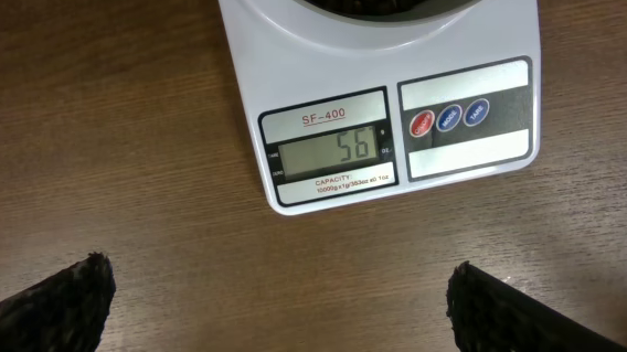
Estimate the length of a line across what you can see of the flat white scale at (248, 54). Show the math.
True size ~ 15.5 cm
Opposite edges: (238, 85), (540, 85)
Size in pixels = 540 - 238 = 302 px
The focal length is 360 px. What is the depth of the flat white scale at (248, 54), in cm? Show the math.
Distance from the camera = focal length * true size / size in pixels = 360 * 15.5 / 302 = 18.5 cm
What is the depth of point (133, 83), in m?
0.209
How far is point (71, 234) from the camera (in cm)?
22.7
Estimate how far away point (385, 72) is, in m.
0.182
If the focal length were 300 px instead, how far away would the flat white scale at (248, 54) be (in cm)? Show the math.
Distance from the camera = focal length * true size / size in pixels = 300 * 15.5 / 302 = 15.4 cm
